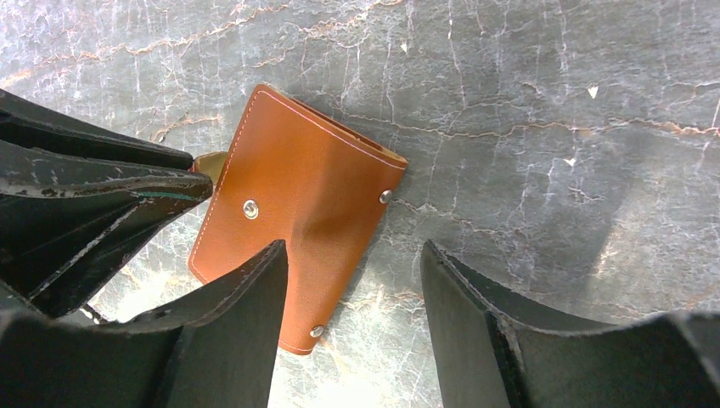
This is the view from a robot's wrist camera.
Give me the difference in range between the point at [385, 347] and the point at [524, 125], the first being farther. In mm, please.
34 mm
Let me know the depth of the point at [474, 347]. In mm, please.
83 mm
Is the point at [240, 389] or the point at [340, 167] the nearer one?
the point at [240, 389]
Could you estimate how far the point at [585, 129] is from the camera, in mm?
124 mm
